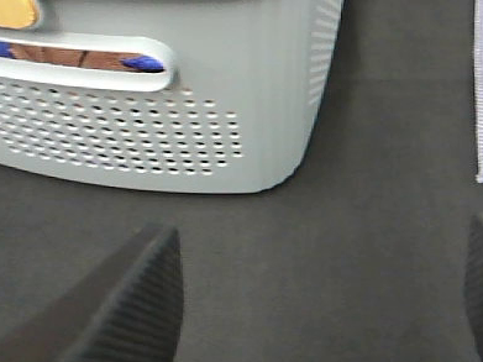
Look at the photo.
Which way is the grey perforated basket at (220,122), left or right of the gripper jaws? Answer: left
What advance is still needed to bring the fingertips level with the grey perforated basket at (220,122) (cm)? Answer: roughly 20.6 cm
